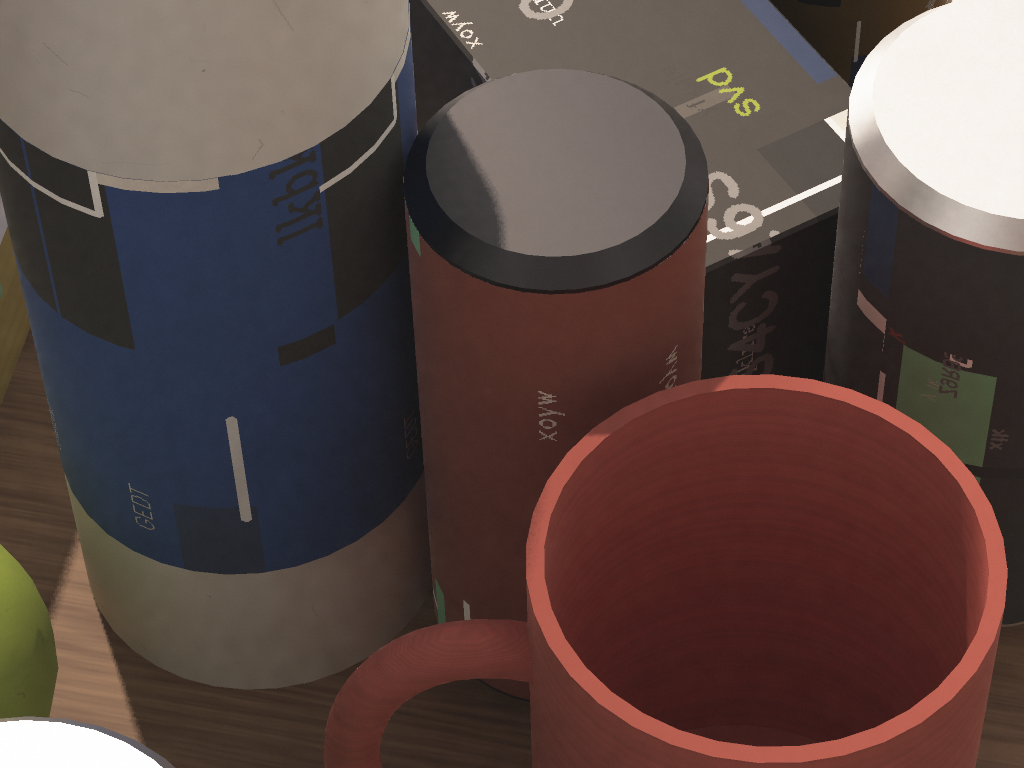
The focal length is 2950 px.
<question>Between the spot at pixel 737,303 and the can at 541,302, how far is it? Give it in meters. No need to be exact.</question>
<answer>roughly 0.10m</answer>
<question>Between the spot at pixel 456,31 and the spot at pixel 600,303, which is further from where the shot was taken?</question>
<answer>Farther: the spot at pixel 456,31</answer>
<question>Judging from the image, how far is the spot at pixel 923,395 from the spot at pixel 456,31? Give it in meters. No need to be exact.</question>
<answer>Looks like 0.14m.</answer>
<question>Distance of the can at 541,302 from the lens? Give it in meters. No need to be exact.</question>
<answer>Estimated at 0.50m.</answer>
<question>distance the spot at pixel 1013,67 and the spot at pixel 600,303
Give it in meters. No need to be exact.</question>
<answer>Best guess: 0.10m.</answer>
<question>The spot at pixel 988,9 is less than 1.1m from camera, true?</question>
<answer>yep</answer>
